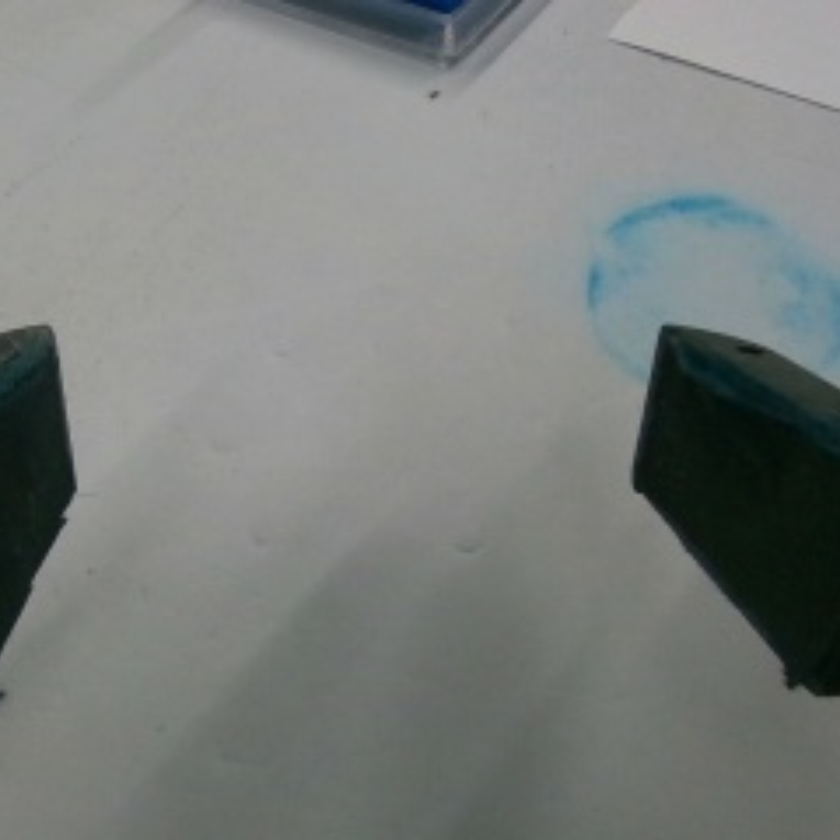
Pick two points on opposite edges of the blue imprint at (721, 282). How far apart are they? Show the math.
True size: about 4.5 cm
Edge pixels: (588, 291), (836, 276)
Apparent size = sqrt((836 - 588)^2 + (291 - 276)^2) = 248 px
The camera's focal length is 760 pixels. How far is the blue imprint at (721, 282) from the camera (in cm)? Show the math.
Depth = focal length * true size / apparent size = 760 * 4.5 / 248 = 13.8 cm
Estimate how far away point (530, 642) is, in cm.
12.0
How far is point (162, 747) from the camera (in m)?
0.12
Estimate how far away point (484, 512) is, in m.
0.13
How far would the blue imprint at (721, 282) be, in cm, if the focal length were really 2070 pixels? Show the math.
Depth = focal length * true size / apparent size = 2070 * 4.5 / 248 = 37.6 cm
